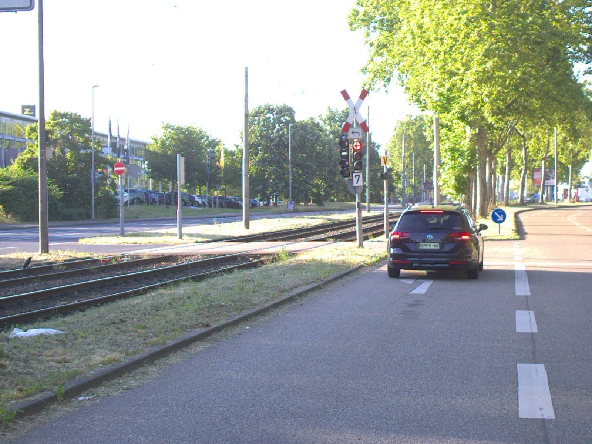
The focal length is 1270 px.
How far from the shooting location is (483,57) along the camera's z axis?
53.6 metres

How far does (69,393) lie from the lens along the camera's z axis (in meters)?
9.27

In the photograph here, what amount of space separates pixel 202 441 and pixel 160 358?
349 centimetres

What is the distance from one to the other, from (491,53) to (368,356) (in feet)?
140

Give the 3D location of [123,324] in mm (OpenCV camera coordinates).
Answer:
(-1906, 1122, 14054)

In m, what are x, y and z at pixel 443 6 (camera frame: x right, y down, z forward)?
(6.94, -10.06, 59.49)

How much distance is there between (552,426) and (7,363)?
4406mm

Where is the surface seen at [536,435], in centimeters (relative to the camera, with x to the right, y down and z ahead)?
(161, 142, 845)

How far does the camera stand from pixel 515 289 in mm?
22046

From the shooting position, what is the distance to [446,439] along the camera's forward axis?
27.2 feet

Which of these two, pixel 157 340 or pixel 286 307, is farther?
pixel 286 307

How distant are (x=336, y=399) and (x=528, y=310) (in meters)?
8.71

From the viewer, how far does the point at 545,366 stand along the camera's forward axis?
39.0ft

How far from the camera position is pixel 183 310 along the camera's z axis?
51.4 ft

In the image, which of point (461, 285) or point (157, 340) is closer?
point (157, 340)

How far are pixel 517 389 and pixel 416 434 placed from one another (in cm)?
230

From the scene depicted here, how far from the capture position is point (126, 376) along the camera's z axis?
10576 mm

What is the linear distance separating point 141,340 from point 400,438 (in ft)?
15.5

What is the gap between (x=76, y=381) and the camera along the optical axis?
9.84 m

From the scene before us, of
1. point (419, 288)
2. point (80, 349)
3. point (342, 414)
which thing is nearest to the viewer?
point (342, 414)

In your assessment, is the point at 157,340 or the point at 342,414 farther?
the point at 157,340

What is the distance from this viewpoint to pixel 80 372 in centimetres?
1047

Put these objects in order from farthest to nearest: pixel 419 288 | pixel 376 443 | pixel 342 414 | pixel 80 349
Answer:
pixel 419 288, pixel 80 349, pixel 342 414, pixel 376 443
